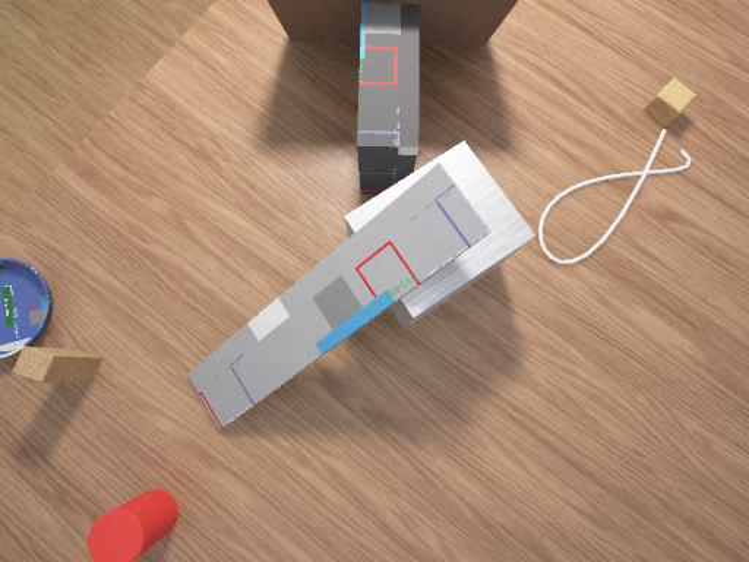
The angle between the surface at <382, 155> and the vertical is 0°.
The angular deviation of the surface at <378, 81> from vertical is 90°.
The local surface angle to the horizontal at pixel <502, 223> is 0°.
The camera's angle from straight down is 11°.
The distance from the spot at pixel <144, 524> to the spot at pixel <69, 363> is 5 inches.
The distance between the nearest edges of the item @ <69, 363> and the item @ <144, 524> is 4 inches.
